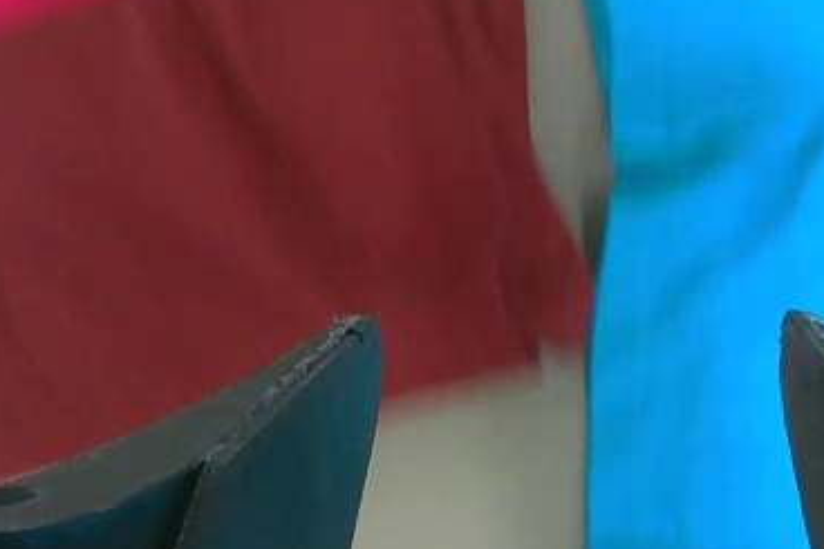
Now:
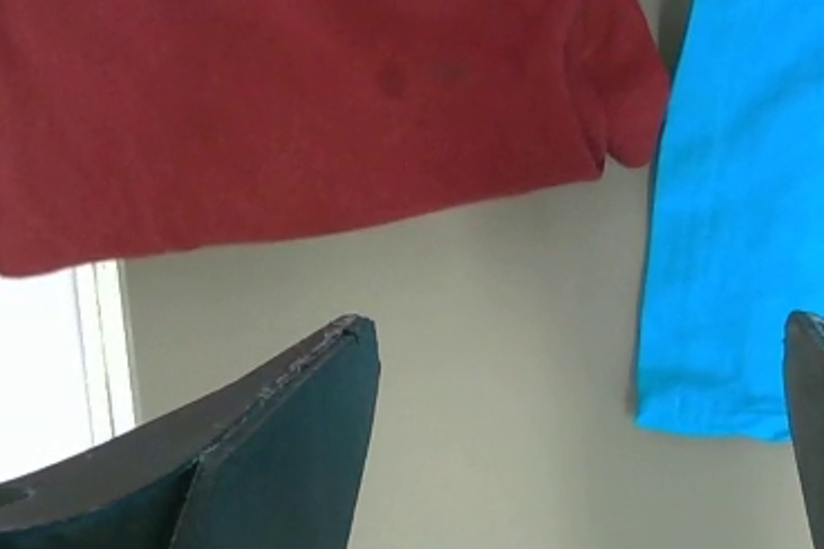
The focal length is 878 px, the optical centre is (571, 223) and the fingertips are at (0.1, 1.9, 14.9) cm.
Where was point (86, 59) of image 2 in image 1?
[63, 295]
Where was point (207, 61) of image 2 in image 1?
[172, 286]
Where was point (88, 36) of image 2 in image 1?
[66, 276]
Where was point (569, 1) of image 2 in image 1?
[501, 218]
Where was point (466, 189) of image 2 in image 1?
[418, 376]
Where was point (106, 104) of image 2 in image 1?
[78, 332]
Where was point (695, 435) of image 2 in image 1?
out of view
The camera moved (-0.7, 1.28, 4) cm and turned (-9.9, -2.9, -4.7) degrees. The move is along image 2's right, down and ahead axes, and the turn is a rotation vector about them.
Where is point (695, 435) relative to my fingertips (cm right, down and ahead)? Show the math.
Same point in image 1: out of view, so can't triangulate
Depth by eye ≈ 31.0 cm
Right of the camera = (x - centre x) × depth / focal length = (695 - 571) × 31.0 / 878 = 4.4 cm
Down from the camera = (y - centre y) × depth / focal length = (435 - 223) × 31.0 / 878 = 7.5 cm
From the fingertips = (right, down, depth) - fingertips = (4.4, 7.5, 31.0) - (0.1, 1.9, 14.9) = (4.3, 5.6, 16.1) cm
Between the fingers? no
